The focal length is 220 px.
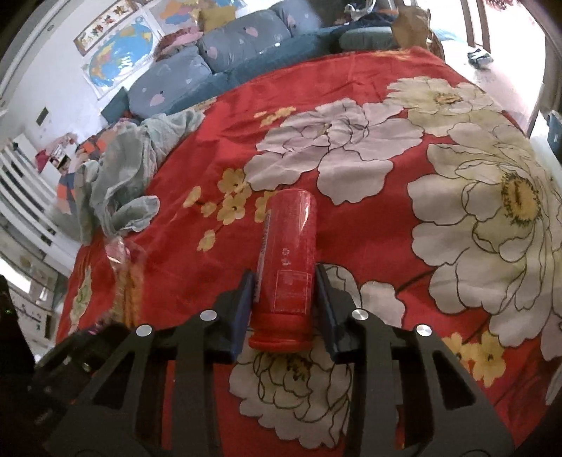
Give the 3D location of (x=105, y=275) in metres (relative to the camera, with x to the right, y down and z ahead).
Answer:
(-0.248, 0.073, 0.223)

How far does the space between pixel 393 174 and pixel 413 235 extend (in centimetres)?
4.5

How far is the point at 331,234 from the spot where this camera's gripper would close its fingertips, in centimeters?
4.2

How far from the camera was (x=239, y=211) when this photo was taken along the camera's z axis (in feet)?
0.569

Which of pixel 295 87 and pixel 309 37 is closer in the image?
pixel 295 87

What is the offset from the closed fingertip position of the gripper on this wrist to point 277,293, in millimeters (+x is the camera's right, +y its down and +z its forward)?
(-3, -2, -27)

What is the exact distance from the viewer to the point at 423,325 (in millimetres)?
67

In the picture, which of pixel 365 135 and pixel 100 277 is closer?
pixel 365 135

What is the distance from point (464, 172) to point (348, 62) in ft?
1.076

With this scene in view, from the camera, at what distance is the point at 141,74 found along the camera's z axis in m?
1.726

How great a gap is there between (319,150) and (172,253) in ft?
0.519

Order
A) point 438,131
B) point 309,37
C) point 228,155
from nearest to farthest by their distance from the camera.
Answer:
point 438,131 → point 228,155 → point 309,37

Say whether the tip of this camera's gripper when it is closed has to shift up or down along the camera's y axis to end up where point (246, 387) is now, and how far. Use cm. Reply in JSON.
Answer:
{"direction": "down", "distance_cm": 5.7}

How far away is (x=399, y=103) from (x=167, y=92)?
2371 millimetres

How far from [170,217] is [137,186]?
142 mm

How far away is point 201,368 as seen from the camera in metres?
0.052

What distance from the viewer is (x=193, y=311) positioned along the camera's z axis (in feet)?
0.469

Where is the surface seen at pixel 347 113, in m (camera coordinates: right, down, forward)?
(0.069, -0.114, 0.198)

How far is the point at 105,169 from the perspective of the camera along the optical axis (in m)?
0.280

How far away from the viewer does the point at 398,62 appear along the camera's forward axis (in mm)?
245

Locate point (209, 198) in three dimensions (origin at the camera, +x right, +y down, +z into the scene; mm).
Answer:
(-67, -23, 194)

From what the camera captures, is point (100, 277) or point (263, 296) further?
point (100, 277)

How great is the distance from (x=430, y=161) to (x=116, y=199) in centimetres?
39.5

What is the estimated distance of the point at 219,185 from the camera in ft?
0.647

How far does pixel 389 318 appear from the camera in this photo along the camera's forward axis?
91 millimetres

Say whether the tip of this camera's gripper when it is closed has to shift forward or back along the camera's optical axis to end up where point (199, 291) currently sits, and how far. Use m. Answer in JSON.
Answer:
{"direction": "forward", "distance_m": 0.022}

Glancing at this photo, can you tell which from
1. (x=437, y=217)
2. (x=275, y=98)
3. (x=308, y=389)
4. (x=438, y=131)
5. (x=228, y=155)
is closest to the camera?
(x=308, y=389)
